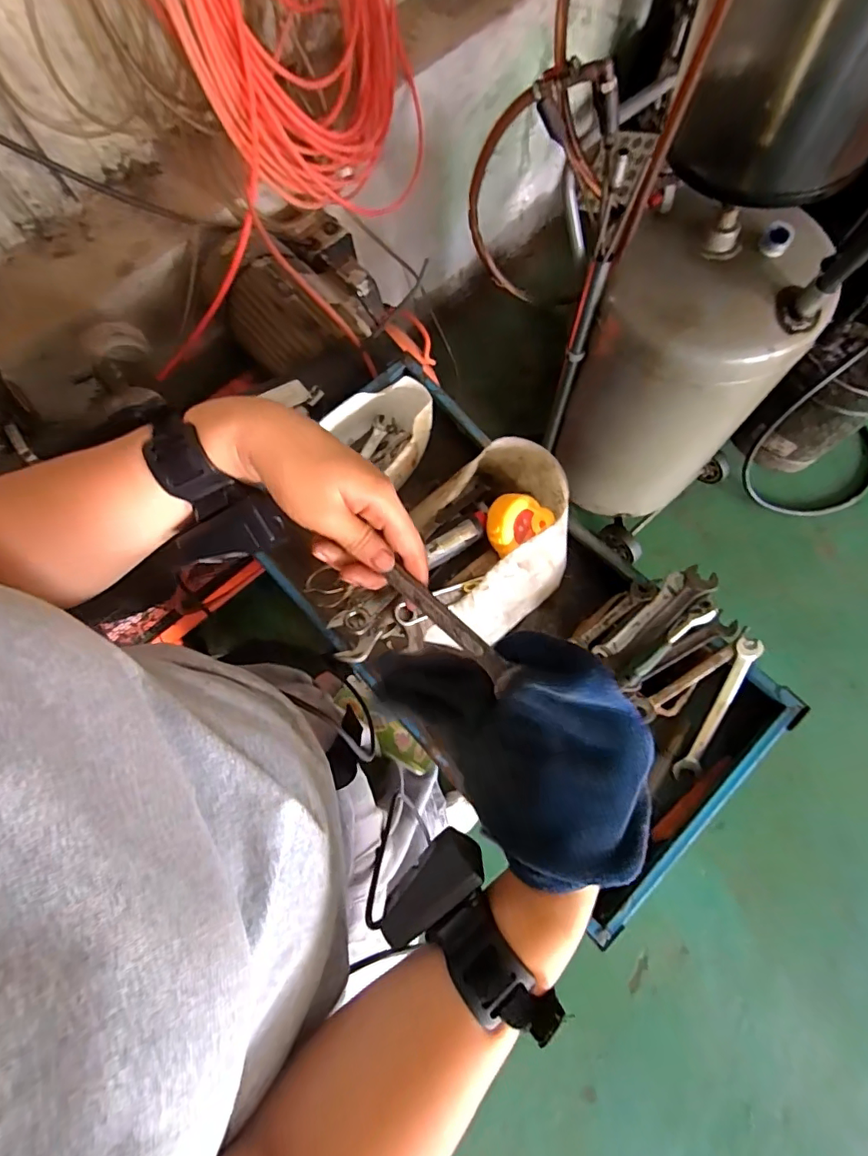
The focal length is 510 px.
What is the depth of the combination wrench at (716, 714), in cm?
61.5
